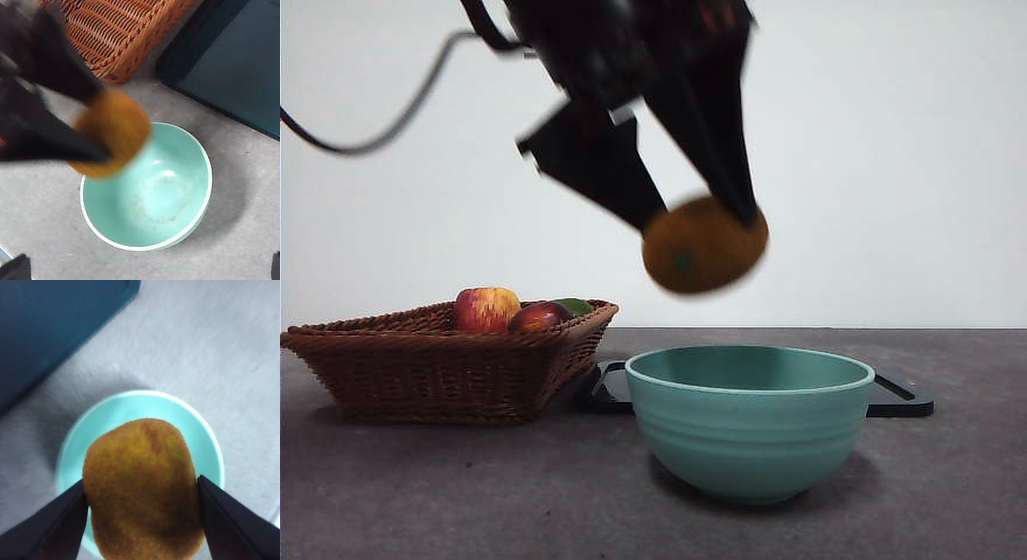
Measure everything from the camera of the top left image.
Tell me the gap between the fingertips and the golden fruit at (x=113, y=131). Roughly is fine.
~15 centimeters
How long is a straight line from the fingertips to the bowl at (x=148, y=189)? Roughly is fine.
~27 centimeters
